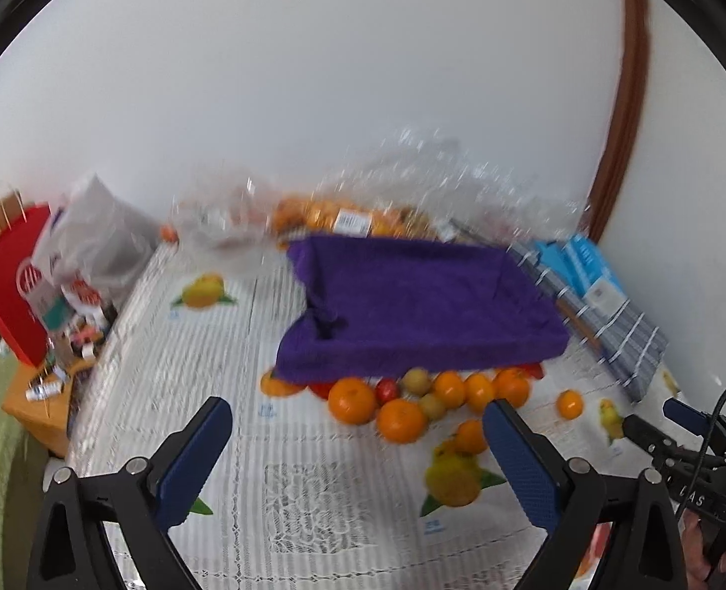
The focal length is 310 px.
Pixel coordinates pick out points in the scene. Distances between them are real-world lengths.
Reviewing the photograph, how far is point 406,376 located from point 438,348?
0.137ft

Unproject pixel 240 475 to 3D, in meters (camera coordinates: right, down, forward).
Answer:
(-0.096, 0.141, 0.196)

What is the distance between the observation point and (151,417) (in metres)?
0.215

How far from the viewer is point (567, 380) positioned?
31.8 cm

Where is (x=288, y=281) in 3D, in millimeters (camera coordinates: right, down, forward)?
(-96, -18, 390)

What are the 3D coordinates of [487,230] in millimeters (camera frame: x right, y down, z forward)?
(232, -122, 532)

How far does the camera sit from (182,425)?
0.218 m

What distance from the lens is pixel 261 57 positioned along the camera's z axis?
37.7 cm

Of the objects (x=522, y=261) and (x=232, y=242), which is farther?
(x=522, y=261)

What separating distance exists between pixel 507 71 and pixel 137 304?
742 mm

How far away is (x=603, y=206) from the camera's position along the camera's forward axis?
23.67 inches

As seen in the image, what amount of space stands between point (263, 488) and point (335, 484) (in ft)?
0.185

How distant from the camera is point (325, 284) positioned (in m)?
0.387

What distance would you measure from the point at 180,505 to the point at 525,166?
2.436ft

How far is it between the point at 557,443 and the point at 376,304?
10.49 inches

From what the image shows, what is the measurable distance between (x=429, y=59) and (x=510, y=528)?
0.660 meters

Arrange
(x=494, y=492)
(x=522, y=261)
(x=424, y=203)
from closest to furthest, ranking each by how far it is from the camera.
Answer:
(x=494, y=492) < (x=522, y=261) < (x=424, y=203)

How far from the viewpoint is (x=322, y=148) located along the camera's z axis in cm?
50.2

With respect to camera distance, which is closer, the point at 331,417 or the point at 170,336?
the point at 331,417

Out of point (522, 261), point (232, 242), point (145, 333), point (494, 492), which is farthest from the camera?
point (522, 261)

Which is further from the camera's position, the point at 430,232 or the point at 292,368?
the point at 430,232

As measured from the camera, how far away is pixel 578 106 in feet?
1.563

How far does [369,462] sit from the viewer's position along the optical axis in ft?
0.735
